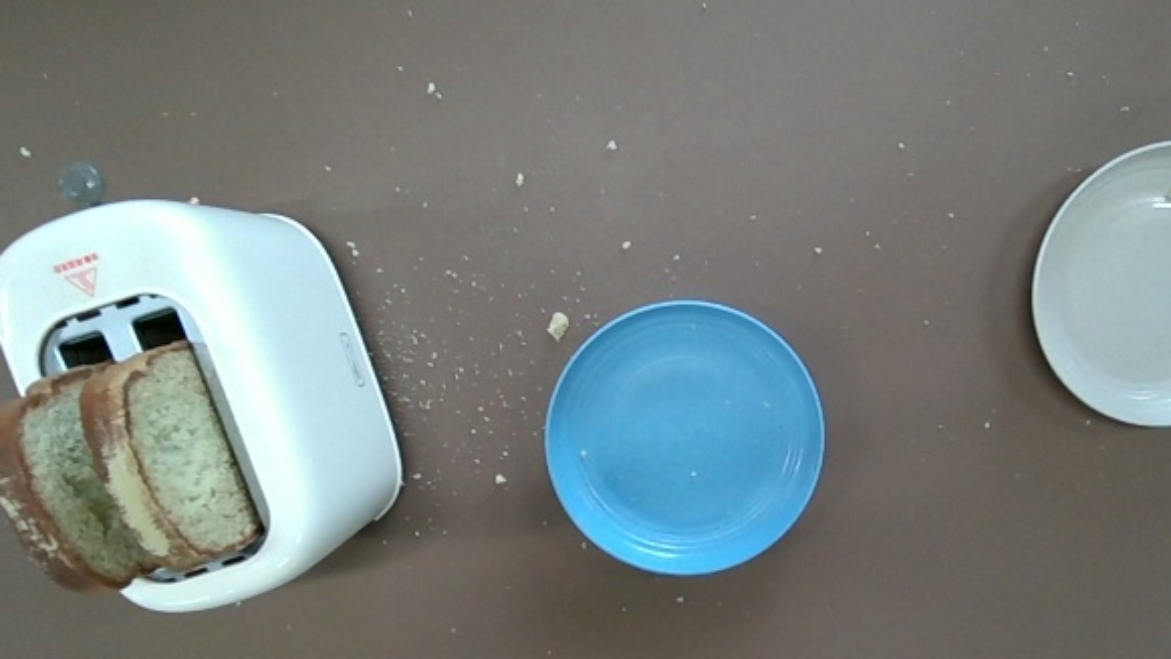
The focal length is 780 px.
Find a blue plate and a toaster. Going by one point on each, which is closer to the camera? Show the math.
Blue plate: pixel (682, 420), depth ≈ 57.0 cm
Toaster: pixel (113, 281), depth ≈ 39.8 cm
Compare the depths: 39.8 < 57.0
Closer to the camera: toaster
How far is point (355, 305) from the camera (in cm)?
56.0
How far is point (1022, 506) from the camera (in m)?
0.588
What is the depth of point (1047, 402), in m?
0.576
